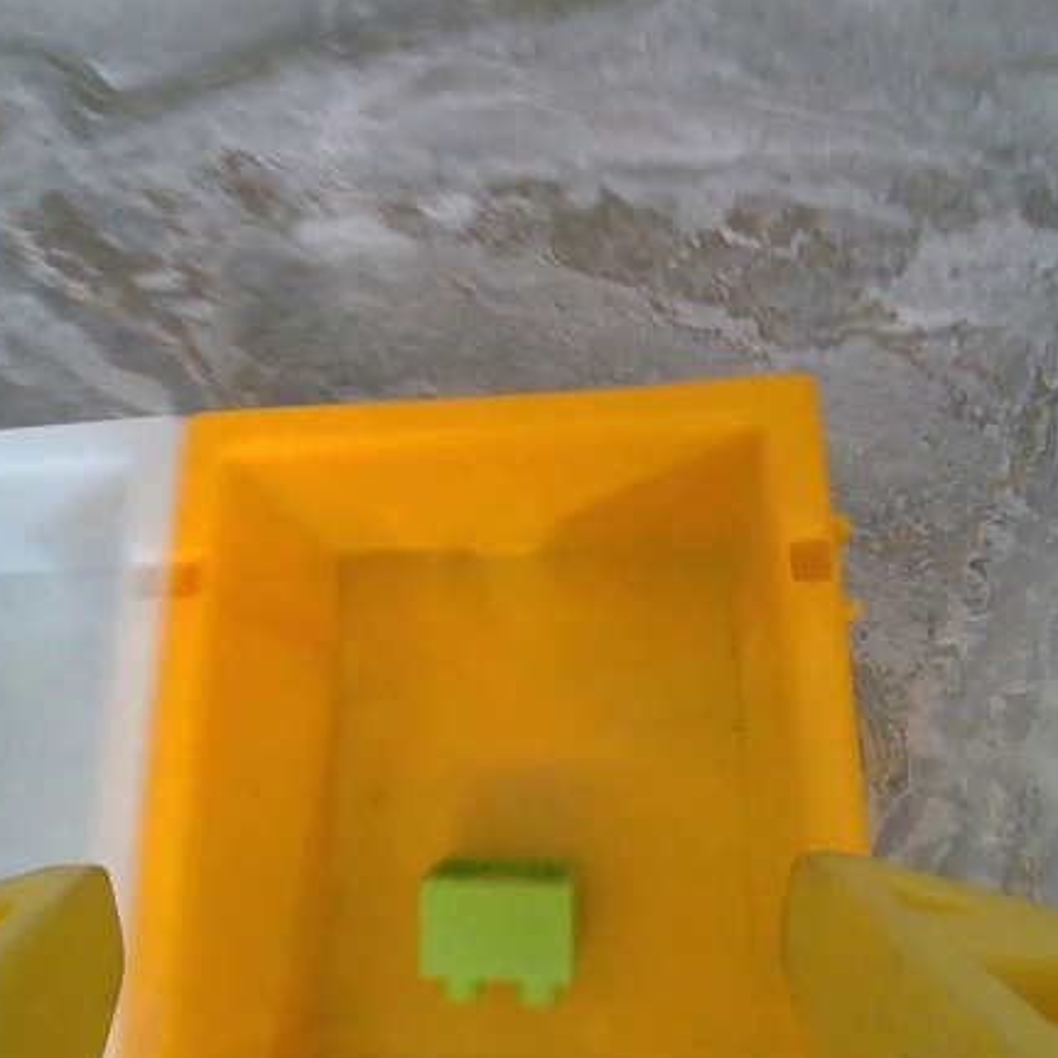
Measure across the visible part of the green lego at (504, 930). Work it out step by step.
True size ≈ 3.0 cm
Endpoints: (420, 930), (573, 930)
Size in pixels = 573 - 420 = 153 px
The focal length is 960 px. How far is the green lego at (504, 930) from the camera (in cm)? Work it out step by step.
Depth = focal length · true size / size in pixels = 960 · 3.0 / 153 = 18.8 cm
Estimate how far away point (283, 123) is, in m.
0.309
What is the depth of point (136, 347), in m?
0.296
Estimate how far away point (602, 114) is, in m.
0.284
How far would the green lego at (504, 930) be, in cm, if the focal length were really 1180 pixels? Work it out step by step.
Depth = focal length · true size / size in pixels = 1180 · 3.0 / 153 = 23.1 cm
